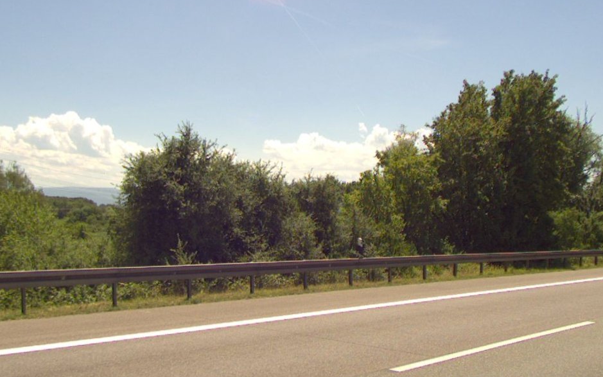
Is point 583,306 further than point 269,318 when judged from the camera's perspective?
Yes

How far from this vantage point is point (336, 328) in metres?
9.78

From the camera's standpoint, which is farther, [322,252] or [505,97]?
[505,97]

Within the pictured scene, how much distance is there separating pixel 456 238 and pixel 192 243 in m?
21.0

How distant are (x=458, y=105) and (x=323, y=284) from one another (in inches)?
844

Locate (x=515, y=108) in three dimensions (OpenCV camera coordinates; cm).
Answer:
(1065, -384, 3366)

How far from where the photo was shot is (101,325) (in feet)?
31.9

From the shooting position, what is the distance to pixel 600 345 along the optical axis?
28.7 ft

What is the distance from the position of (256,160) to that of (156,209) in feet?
13.9

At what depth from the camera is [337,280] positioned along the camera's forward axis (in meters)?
20.3

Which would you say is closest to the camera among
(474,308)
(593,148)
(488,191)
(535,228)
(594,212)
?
(474,308)

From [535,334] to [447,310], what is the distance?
9.10 ft

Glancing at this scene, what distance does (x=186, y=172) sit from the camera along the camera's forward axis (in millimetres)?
18611

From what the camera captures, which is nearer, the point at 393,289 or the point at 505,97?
the point at 393,289

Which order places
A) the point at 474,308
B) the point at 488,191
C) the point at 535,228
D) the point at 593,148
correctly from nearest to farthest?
the point at 474,308 → the point at 488,191 → the point at 535,228 → the point at 593,148

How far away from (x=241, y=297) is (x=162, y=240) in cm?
522

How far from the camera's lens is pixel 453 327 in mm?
10137

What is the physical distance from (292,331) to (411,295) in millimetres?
6261

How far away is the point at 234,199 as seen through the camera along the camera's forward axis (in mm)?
20557

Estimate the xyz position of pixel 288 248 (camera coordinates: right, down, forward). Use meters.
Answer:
(-0.48, 1.95, 21.23)

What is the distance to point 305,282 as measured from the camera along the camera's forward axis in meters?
17.5

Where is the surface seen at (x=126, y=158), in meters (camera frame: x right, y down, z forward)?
(-5.10, -0.84, 18.15)

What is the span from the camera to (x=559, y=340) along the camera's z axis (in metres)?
9.09
